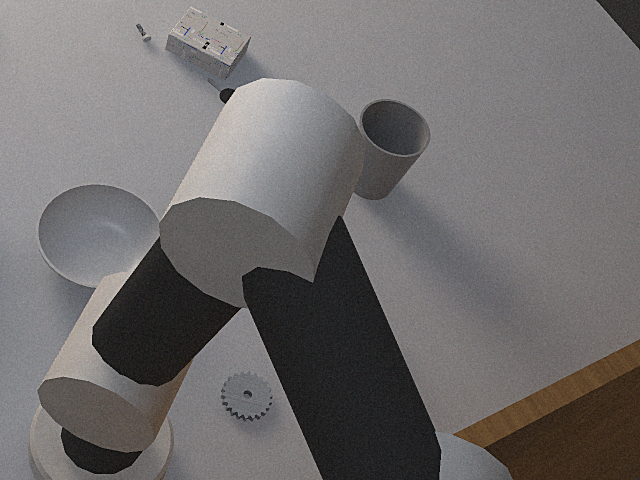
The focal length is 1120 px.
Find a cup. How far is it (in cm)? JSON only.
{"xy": [392, 136], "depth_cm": 140.4}
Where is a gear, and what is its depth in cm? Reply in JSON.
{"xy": [243, 404], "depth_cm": 118.5}
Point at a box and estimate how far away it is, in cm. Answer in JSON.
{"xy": [207, 43], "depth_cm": 144.3}
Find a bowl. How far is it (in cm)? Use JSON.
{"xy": [95, 232], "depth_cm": 126.2}
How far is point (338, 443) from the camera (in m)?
0.711
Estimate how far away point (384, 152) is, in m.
1.315
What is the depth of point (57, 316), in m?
1.193
